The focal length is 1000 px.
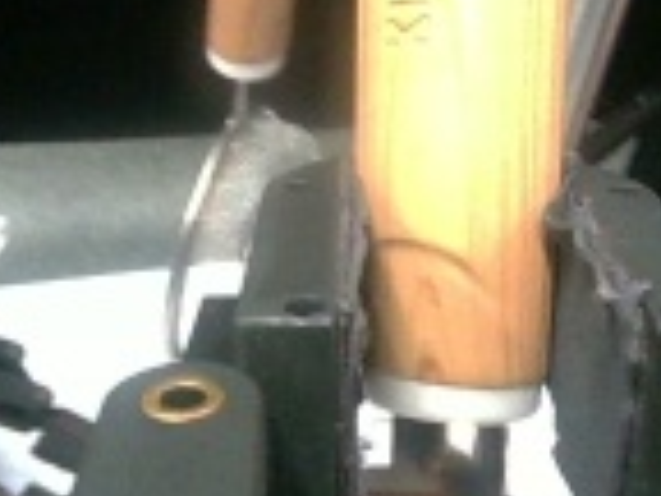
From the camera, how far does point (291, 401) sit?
0.077 m

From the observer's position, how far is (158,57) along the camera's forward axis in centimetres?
135.6

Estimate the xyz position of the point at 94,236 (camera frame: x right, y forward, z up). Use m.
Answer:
(-0.321, 1.370, 0.017)

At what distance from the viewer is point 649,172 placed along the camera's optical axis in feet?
5.266

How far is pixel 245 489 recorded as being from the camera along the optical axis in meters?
0.063

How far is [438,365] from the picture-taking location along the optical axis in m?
0.099

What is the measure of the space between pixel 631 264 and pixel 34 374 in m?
0.444

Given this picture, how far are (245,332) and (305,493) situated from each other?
0.014 m

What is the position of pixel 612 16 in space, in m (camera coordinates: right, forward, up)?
(0.053, 0.185, 0.044)

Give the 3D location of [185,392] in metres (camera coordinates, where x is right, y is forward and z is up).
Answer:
(-0.010, 0.074, -0.010)

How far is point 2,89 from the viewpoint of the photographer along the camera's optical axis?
131.6cm

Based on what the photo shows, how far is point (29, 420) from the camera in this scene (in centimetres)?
38.8

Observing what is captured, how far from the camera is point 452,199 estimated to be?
3.81 inches

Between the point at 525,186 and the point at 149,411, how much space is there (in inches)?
1.76

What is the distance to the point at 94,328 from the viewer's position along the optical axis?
1.697 ft
